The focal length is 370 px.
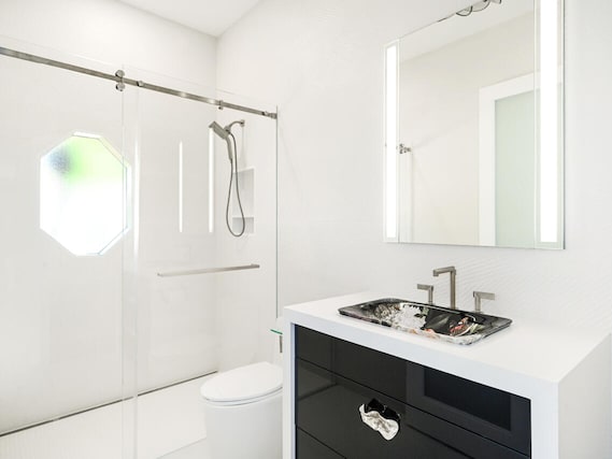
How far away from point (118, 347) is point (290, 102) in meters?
1.86

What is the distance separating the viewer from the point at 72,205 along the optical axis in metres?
1.98

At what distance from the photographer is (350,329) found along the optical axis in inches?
51.0

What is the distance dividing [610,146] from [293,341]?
51.4 inches

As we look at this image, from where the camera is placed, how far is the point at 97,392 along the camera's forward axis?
7.45ft

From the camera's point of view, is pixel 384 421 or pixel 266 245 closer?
pixel 384 421

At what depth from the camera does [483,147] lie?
145cm

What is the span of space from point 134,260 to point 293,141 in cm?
116

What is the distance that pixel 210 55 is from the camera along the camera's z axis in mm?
3094

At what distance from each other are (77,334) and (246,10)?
2.44 meters

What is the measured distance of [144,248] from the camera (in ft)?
6.69

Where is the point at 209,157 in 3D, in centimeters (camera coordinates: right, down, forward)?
(-59, -44, 227)

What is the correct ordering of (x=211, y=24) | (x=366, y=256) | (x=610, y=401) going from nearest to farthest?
(x=610, y=401), (x=366, y=256), (x=211, y=24)

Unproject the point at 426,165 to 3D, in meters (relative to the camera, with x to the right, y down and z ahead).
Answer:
(0.53, -0.29, 1.65)

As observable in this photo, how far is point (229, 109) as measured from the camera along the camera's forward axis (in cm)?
237

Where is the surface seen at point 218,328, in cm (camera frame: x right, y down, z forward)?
(-56, 64, 242)

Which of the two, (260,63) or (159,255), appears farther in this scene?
(260,63)

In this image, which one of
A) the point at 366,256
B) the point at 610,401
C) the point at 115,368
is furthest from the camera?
the point at 115,368

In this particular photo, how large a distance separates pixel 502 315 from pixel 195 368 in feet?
5.84

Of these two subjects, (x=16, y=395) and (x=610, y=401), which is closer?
(x=610, y=401)

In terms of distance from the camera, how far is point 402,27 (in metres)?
1.73

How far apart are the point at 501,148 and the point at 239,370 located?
5.51 ft

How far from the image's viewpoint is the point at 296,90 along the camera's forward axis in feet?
7.66
